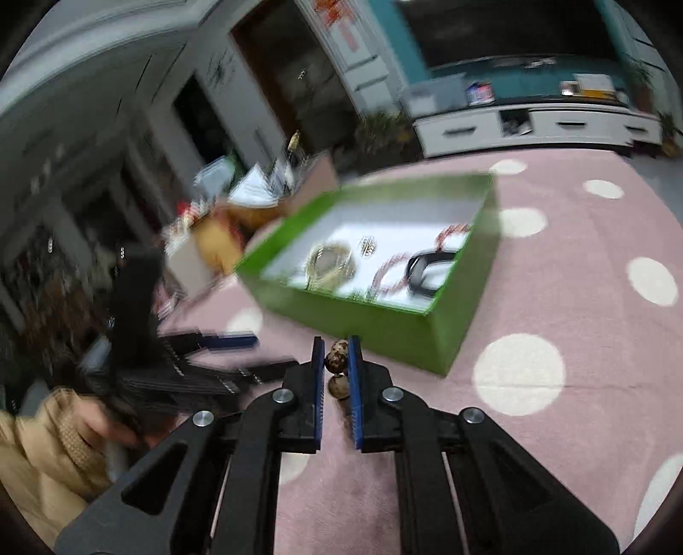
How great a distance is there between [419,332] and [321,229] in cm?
30.5

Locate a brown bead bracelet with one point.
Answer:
(336, 358)

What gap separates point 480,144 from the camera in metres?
1.42

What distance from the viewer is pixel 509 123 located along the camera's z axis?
125.2cm

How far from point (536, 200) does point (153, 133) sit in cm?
432.3

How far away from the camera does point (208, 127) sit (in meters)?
3.13

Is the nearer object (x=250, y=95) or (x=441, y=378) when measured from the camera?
(x=441, y=378)

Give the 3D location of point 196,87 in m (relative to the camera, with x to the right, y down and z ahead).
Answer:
(-1.990, -2.662, 2.557)

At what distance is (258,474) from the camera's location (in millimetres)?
42

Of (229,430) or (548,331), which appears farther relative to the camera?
(548,331)

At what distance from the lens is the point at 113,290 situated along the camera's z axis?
11.6cm

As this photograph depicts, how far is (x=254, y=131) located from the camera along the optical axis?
2572 mm

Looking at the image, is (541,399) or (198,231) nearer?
(541,399)

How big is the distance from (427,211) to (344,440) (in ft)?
0.92

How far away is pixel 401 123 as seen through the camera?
1.72 m

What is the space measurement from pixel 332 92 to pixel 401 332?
146.60 inches

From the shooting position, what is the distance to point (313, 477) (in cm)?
15.0

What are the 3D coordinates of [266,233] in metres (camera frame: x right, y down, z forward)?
(-0.158, -0.095, 0.559)
